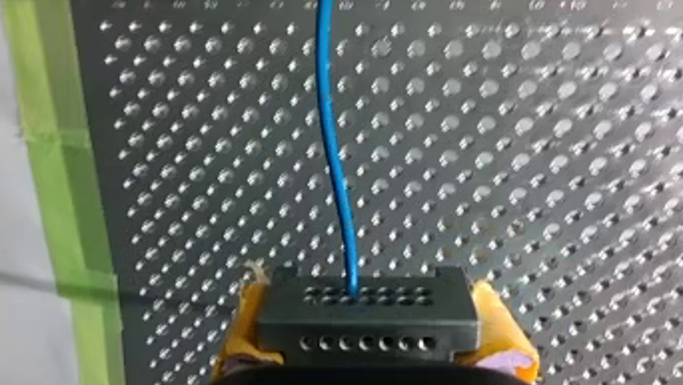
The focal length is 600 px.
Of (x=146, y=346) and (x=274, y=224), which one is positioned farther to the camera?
(x=146, y=346)

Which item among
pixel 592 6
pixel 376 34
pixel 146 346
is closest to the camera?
pixel 592 6

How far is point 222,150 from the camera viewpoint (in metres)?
0.381

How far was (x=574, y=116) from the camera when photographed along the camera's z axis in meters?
0.319

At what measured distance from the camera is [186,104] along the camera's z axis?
0.377m

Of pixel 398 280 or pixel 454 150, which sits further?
pixel 454 150

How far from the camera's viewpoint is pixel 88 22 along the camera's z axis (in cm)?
37.8

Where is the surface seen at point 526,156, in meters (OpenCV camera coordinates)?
(0.102, -0.020, 0.331)

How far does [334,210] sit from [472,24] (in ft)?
0.437

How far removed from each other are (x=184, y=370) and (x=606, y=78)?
341 mm

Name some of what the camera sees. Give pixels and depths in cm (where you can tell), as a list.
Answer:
- dark connector [372, 312]: 11.0 cm
- blue cable [332, 136]
- perforated table [580, 166]: 32.5 cm

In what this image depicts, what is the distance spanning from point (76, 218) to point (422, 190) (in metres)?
0.244

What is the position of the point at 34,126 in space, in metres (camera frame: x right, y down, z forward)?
(-0.204, -0.044, 0.412)

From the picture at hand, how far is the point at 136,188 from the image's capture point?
1.328ft

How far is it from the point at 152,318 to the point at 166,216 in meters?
0.083

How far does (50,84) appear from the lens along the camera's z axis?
0.398 m

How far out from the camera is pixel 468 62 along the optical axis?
1.066 feet

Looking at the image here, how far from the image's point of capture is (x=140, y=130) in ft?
1.283
